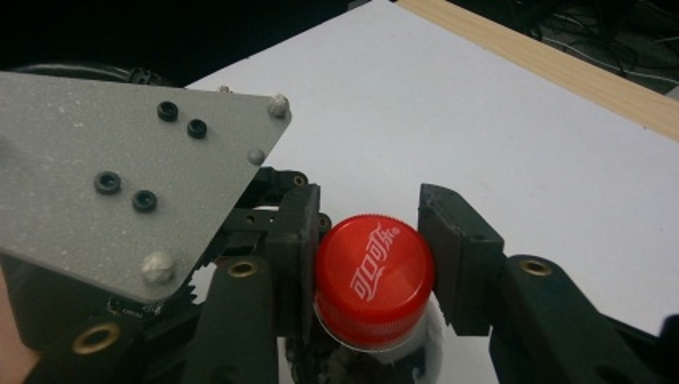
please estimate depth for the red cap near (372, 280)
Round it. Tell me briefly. Somewhere near 10 cm.
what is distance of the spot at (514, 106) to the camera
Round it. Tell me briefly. 38 cm.
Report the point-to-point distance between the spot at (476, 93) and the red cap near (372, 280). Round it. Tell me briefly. I get 36 cm.
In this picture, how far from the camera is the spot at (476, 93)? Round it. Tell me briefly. It's about 40 cm away.
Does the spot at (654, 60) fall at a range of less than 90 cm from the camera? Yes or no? No.
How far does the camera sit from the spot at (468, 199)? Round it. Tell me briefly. The camera is 31 cm from the spot at (468, 199).
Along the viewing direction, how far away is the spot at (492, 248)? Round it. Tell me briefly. Looks like 9 cm.
